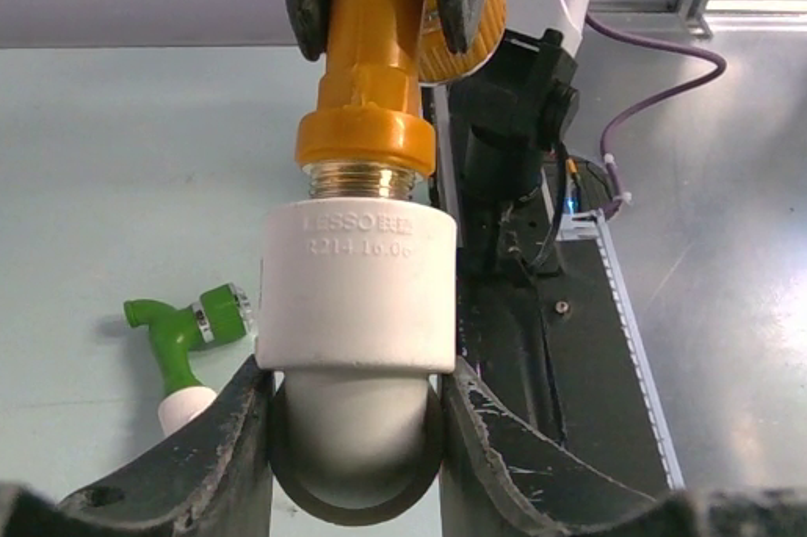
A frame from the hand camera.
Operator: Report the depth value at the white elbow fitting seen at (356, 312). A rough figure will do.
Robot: Approximately 113 millimetres
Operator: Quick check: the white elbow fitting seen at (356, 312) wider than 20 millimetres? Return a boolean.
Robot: True
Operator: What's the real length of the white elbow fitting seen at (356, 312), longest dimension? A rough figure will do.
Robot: Approximately 54 millimetres
